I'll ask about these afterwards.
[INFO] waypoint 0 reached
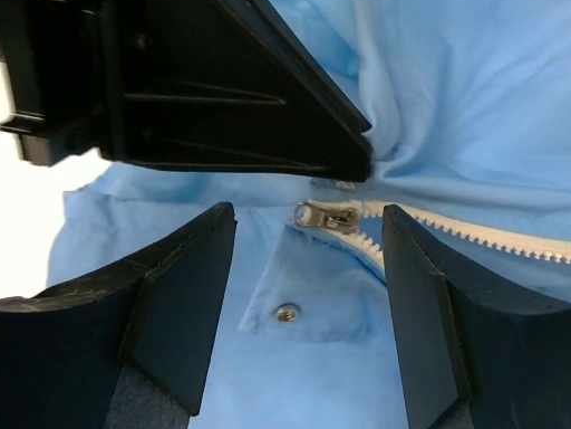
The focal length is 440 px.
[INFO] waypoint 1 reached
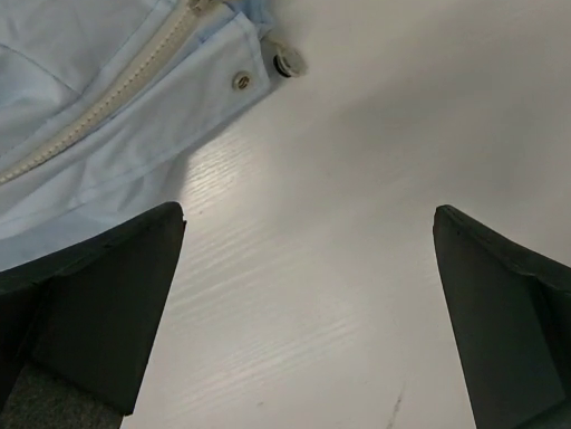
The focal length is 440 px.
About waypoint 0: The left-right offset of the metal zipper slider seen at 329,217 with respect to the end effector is 0.3 inches to the right.
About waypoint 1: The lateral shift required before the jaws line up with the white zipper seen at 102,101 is 3.7 inches to the left.
